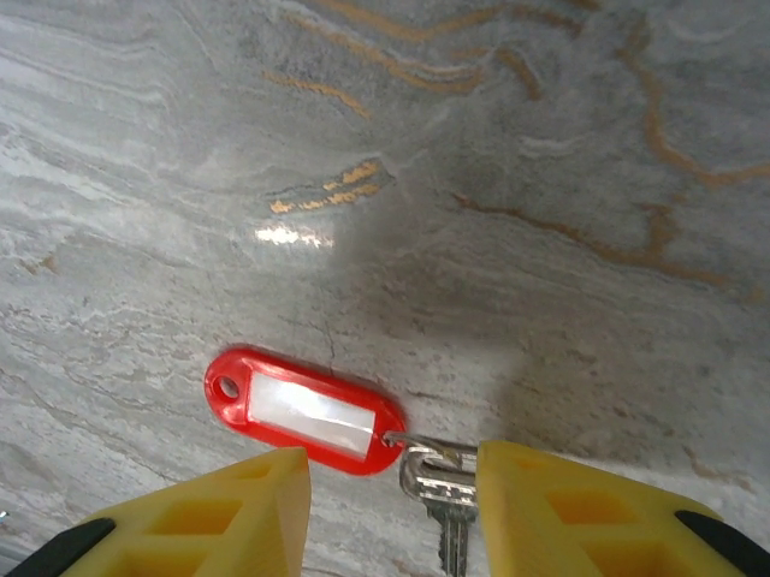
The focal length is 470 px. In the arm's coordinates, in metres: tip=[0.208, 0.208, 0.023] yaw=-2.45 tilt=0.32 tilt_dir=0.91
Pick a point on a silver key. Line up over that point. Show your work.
Silver key: at (437, 475)
Spot straight below the gripper: (407, 425)
Offset right in the picture ≈ 0.007 m
Offset up in the picture ≈ -0.015 m
Picture right, in the arm's axes = (cos(yaw), sin(yaw)) = (cos(-2.45), sin(-2.45)) = (-0.770, -0.638)
Picture up, in the arm's axes = (-sin(yaw), cos(yaw)) = (0.638, -0.770)
Move = offset right · picture right + offset up · picture up = 0.007 · (-0.770, -0.638) + (-0.015) · (0.638, -0.770) = (-0.015, 0.007) m
New position = tip + move = (0.208, 0.208) + (-0.015, 0.007) = (0.193, 0.215) m
Length of the move = √((-0.015)² + 0.007²) = 0.017 m
Lined up before the move (within 0.02 m)? 0.017 < 0.02, so yes
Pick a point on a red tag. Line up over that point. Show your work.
Red tag: at (282, 403)
Spot straight below the gripper: (407, 425)
Offset right in the picture ≈ -0.030 m
Offset up in the picture ≈ -0.002 m
Picture right, in the arm's axes = (cos(yaw), sin(yaw)) = (cos(-2.45), sin(-2.45)) = (-0.770, -0.638)
Picture up, in the arm's axes = (-sin(yaw), cos(yaw)) = (0.638, -0.770)
Move = offset right · picture right + offset up · picture up = -0.030 · (-0.770, -0.638) + (-0.002) · (0.638, -0.770) = (0.022, 0.021) m
New position = tip + move = (0.208, 0.208) + (0.022, 0.021) = (0.230, 0.229) m
Length of the move = √(0.022² + 0.021²) = 0.030 m
Lined up before the move (within 0.02 m)? 0.030 ≥ 0.02, so no
